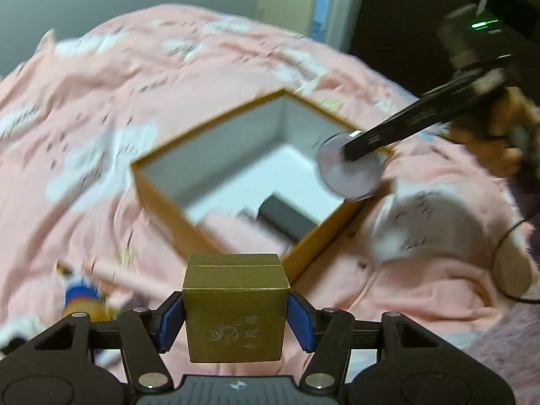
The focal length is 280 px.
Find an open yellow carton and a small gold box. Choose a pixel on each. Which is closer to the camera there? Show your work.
Open yellow carton: pixel (160, 200), depth ≈ 30.3 cm
Small gold box: pixel (235, 312), depth ≈ 13.4 cm
Comparison: 13.4 < 30.3
Closer to the camera: small gold box
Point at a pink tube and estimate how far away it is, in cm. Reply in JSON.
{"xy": [137, 280], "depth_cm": 34.7}
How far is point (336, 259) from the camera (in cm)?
35.5
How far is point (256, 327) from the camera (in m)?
0.14
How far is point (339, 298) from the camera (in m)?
0.33
